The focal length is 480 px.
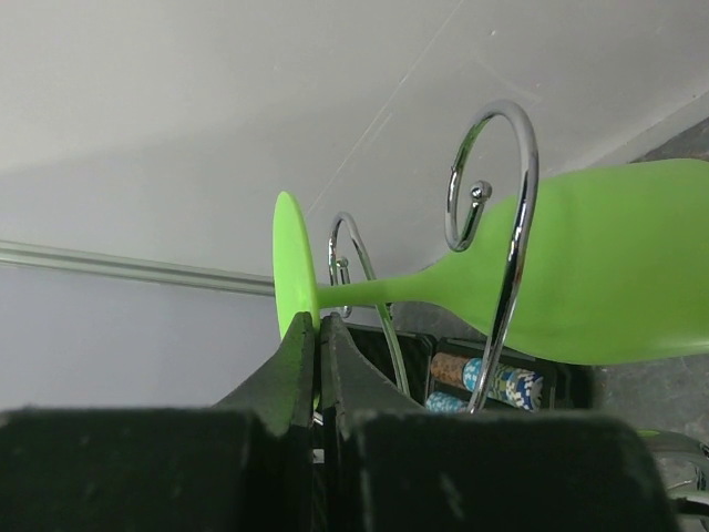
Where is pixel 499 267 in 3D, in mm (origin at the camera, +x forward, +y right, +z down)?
(153, 45, 1)

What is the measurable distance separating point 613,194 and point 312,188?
45.5 centimetres

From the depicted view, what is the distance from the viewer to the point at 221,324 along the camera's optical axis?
82.8 centimetres

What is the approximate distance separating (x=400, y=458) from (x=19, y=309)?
850 millimetres

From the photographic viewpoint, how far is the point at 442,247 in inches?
29.37

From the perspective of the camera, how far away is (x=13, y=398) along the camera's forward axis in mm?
666

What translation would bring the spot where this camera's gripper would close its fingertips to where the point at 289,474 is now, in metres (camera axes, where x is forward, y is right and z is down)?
(-0.100, 0.004, 0.005)

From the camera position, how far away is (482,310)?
0.16m

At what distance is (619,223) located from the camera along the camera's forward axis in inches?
5.75

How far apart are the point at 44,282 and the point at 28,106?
390 mm

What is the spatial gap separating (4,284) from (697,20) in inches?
35.04

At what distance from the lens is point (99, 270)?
75.8 cm

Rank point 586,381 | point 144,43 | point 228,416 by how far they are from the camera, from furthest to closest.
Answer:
point 586,381 > point 144,43 > point 228,416

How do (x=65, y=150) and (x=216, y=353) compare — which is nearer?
(x=65, y=150)

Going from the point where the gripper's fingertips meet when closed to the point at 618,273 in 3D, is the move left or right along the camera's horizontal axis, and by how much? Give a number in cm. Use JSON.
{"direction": "right", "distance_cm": 8.8}

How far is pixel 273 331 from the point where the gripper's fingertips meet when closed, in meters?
0.73

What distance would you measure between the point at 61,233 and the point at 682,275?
29.88 inches

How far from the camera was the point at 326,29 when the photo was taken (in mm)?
366

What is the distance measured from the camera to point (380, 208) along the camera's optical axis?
63.2cm

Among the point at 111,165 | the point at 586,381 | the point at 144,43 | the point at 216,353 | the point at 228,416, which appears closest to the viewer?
the point at 228,416

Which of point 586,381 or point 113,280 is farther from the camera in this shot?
point 113,280

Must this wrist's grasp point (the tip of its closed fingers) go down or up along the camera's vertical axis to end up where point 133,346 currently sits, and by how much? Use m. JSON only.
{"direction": "down", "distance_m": 0.114}

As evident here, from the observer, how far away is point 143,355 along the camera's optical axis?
0.76 m

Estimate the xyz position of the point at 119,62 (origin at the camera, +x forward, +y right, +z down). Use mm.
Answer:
(390, -199, -172)

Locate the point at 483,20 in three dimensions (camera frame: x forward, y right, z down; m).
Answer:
(0.364, 0.096, -0.184)

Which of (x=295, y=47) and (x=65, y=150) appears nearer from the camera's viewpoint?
(x=295, y=47)

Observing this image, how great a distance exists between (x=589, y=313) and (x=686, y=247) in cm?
3.2
